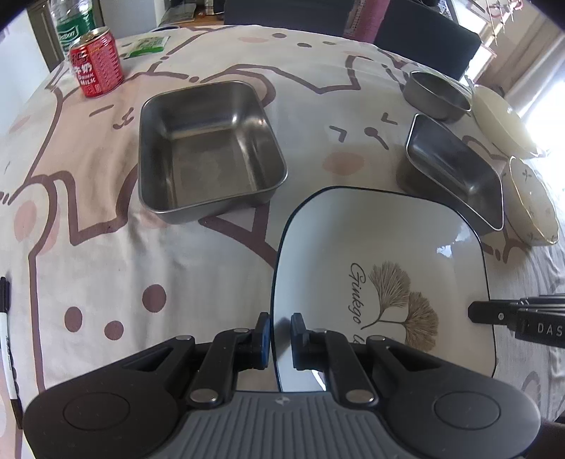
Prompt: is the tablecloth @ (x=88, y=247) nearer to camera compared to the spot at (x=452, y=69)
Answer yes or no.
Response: Yes

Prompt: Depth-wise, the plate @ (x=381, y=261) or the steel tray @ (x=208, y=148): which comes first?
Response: The plate.

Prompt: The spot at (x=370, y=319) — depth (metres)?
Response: It's roughly 0.186 metres from the lens.

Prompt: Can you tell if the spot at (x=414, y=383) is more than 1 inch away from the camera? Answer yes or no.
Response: Yes

